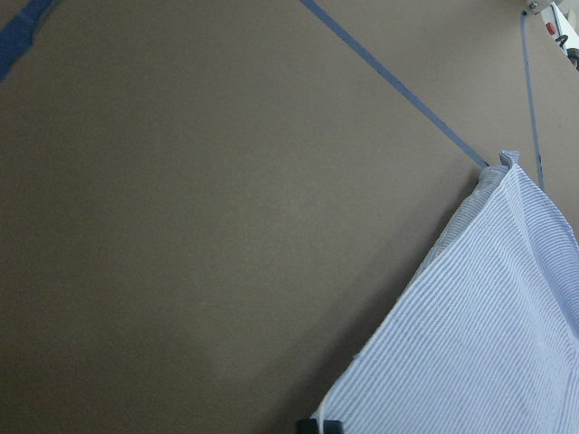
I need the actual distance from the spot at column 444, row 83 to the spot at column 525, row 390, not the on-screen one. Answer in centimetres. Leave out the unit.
24.0
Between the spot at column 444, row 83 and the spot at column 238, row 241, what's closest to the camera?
spot at column 238, row 241
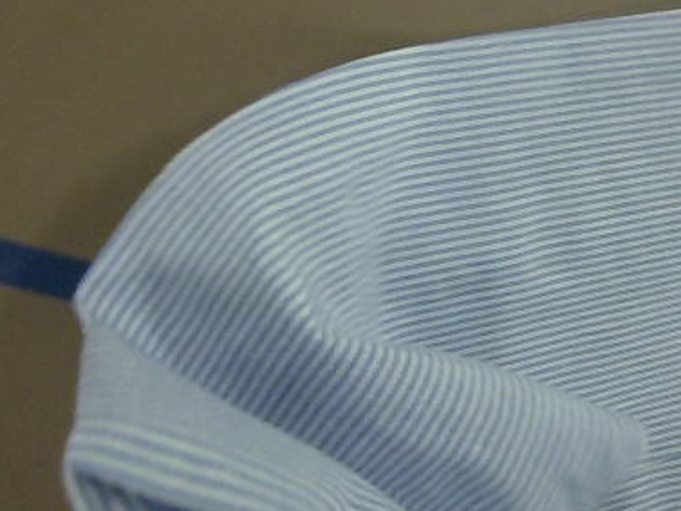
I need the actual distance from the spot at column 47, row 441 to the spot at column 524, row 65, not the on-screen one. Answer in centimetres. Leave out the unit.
15.2
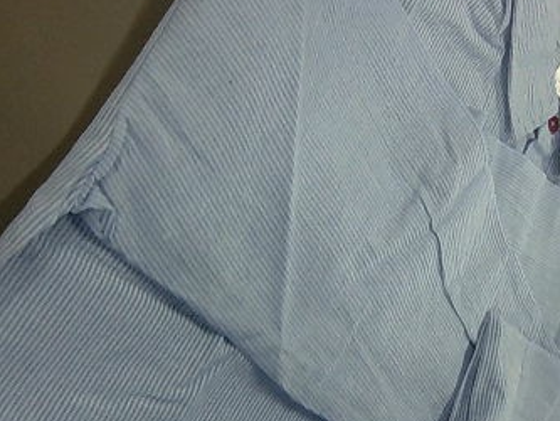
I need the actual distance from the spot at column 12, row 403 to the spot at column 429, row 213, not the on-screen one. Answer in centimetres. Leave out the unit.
24.1
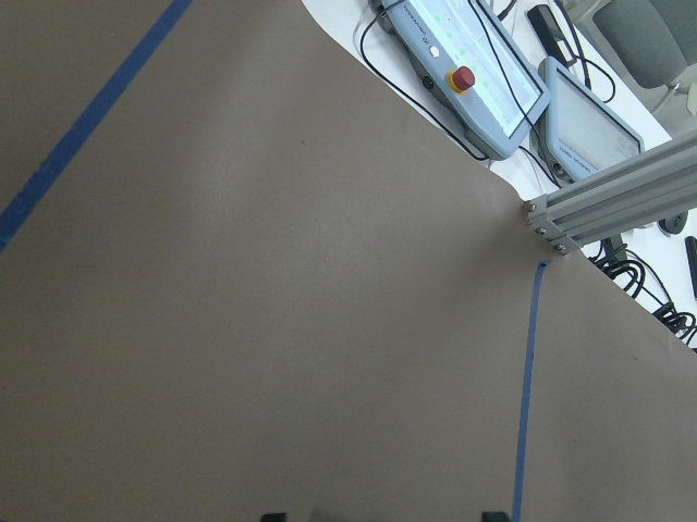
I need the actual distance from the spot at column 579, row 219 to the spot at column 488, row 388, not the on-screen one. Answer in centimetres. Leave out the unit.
19.8
